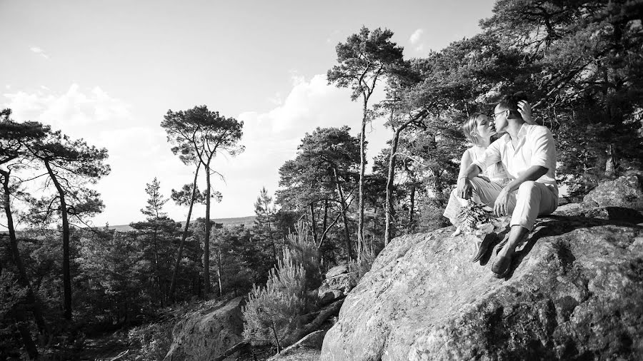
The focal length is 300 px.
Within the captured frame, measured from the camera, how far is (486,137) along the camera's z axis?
2734 millimetres

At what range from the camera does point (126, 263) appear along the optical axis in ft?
75.2

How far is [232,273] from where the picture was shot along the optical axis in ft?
84.8

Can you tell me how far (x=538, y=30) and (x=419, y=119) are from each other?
17.7 ft

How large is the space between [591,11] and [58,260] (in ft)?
110

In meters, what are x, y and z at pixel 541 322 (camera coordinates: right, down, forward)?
(1.26, 0.82, 1.71)

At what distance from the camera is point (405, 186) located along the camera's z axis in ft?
59.5

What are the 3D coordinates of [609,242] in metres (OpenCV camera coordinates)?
(1.87, 0.40, 1.94)

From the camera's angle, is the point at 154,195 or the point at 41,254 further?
the point at 154,195

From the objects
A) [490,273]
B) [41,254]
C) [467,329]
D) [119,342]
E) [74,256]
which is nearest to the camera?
[467,329]

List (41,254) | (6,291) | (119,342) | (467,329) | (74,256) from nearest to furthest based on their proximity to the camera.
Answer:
(467,329), (6,291), (119,342), (41,254), (74,256)

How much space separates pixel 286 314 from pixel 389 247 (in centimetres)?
516

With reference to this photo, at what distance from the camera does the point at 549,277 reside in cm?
183

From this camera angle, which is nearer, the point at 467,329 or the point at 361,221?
the point at 467,329

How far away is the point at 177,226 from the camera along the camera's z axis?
2953 centimetres

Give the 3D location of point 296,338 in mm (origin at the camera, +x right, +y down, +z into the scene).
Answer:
(-690, 4307, 8141)

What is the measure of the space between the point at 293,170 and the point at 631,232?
20.8 m

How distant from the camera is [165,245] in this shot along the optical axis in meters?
27.2

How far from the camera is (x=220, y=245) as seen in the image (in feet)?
88.9

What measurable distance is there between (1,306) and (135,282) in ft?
41.0

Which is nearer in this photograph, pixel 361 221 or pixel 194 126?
pixel 361 221

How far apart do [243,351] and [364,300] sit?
268 inches

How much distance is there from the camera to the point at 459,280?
2.43 metres
